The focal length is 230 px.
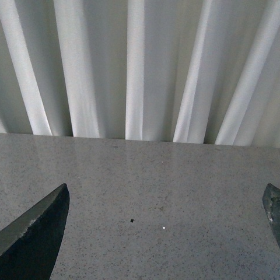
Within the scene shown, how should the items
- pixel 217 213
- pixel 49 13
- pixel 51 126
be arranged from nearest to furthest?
pixel 217 213 → pixel 49 13 → pixel 51 126

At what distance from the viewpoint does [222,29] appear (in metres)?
0.48

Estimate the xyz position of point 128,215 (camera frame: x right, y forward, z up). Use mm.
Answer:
(-21, 433, -141)

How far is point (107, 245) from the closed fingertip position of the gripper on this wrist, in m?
0.32

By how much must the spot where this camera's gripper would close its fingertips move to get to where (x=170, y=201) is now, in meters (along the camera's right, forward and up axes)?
(0.052, 0.364, -0.101)

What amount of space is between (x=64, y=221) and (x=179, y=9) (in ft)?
1.67

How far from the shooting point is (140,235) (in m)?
0.40

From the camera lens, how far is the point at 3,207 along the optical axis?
17.63 inches

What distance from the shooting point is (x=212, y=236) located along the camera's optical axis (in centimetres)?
39.6

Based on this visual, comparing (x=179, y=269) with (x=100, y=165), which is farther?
(x=100, y=165)

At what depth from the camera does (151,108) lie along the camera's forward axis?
60.9cm

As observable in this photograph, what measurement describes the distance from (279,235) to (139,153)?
0.53 m

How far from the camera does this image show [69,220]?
42.1cm

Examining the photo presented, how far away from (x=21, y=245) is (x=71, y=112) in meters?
0.59

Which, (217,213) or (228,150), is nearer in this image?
(217,213)

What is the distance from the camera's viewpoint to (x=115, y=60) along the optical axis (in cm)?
56.8

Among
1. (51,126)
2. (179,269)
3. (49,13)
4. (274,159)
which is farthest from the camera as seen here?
(51,126)

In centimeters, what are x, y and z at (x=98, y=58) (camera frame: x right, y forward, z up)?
(-9.8, 54.8, 19.2)

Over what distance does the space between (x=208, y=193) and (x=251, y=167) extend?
158 millimetres

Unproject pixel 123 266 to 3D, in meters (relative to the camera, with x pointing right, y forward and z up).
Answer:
(-0.025, 0.349, -0.193)

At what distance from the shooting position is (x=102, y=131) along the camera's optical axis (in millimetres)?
669

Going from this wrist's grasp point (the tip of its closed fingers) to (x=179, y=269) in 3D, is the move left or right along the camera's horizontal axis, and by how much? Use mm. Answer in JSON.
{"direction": "right", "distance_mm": 50}

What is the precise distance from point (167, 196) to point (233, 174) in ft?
0.58

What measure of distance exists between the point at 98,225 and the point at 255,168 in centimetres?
39.5

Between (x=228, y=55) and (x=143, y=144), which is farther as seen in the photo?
(x=143, y=144)

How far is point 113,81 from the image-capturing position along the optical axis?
0.60m

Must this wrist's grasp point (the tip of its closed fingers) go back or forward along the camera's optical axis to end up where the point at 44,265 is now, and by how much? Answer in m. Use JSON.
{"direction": "back", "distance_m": 0.022}
